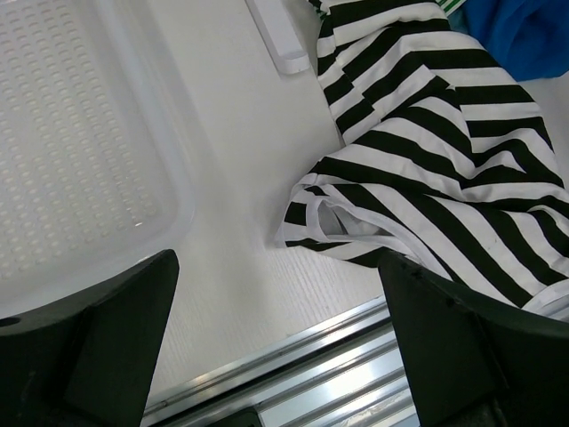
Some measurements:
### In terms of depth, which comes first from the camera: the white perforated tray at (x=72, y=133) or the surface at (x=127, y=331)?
surface at (x=127, y=331)

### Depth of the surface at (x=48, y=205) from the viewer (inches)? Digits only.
13.2

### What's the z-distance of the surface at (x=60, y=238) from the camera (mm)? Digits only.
334

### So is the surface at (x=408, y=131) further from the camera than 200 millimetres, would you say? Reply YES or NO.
YES

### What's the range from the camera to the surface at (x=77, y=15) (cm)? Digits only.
36.2

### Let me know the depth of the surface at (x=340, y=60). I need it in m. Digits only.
0.386

